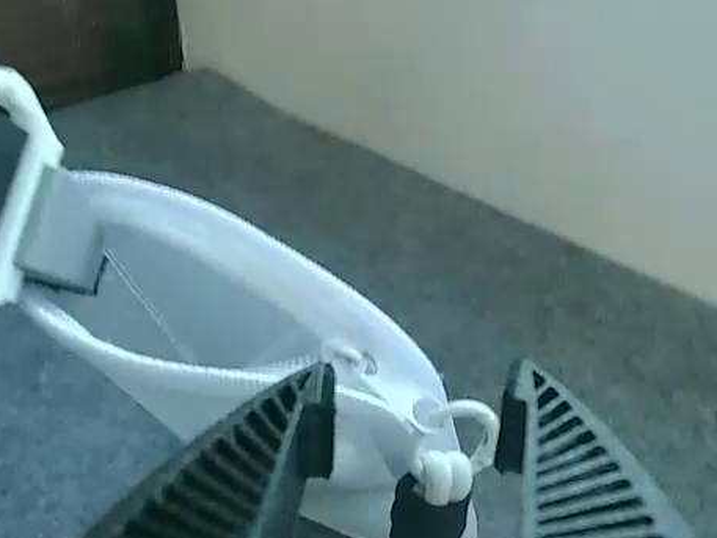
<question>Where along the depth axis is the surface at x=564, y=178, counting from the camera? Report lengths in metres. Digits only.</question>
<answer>0.507</answer>
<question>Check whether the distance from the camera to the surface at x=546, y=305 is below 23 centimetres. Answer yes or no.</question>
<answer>No</answer>
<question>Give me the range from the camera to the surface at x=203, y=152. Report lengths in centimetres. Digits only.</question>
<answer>60.8</answer>
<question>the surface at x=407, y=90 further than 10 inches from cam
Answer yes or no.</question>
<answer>Yes</answer>
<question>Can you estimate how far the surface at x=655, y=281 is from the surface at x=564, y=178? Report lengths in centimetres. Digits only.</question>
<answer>9.7</answer>
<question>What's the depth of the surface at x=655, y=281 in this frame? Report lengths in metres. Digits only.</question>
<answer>0.487</answer>
